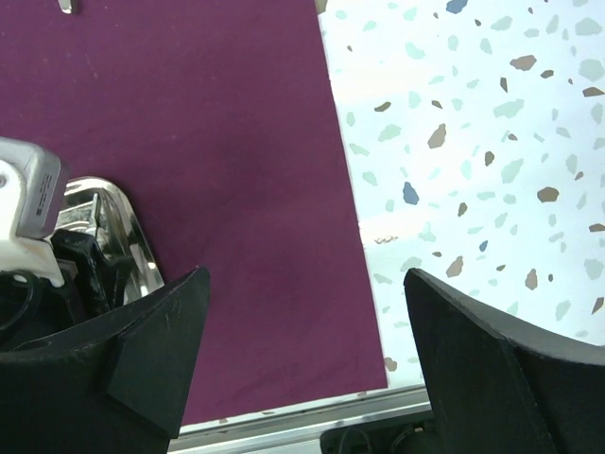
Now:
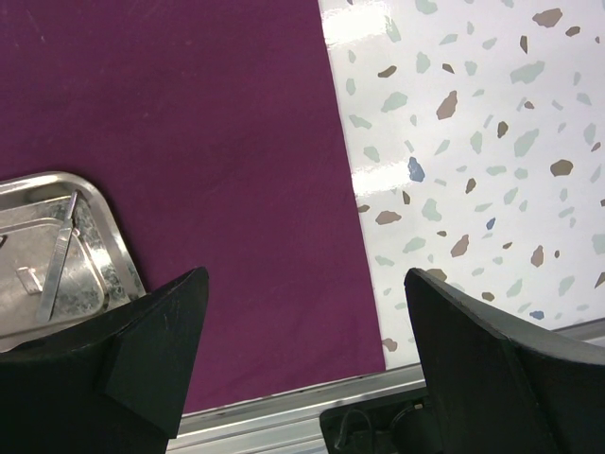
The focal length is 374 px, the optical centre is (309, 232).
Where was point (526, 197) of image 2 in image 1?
[515, 221]
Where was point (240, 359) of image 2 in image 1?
[244, 372]
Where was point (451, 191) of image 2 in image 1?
[444, 214]
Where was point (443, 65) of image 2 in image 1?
[432, 102]
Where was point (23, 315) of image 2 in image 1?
hidden
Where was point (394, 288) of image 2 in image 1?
[393, 307]
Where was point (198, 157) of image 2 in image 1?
[215, 177]
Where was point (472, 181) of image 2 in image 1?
[463, 205]
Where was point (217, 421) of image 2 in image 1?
[220, 437]
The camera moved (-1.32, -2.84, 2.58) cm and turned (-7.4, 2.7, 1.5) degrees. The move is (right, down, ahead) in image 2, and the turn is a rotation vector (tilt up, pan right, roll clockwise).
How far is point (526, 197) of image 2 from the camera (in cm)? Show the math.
Match in image 1: (515, 221)
Lens distortion: small
With the camera's turn undone = (515, 221) rotated by (7.4, -2.7, -1.5) degrees = (494, 168)
Shift in x = 494 − 526 = -32 px
Pixels from centre = 494 − 309 = 185 px
Depth = (focal length × move right − pixels from centre × move ahead) / shift = (374 × (-1.32) − 185 × 2.58) / (-32) = (-493.68 − 477.3) / (-32) = -970.98 / (-32) = 30.3 cm
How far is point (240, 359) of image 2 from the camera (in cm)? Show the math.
Match in image 1: (244, 372)
Lens distortion: small
With the camera's turn undone = (244, 372) rotated by (7.4, -2.7, -1.5) degrees = (232, 322)
Shift in y = 322 − 359 = -37 px
Pixels from centre = 322 − 232 = 90 px
Depth = (focal length × move down − pixels from centre × move ahead) / shift = (374 × (-2.84) − 90 × 2.58) / (-37) = (-1062.16 − 232.2) / (-37) = -1294.36 / (-37) = 35.0 cm
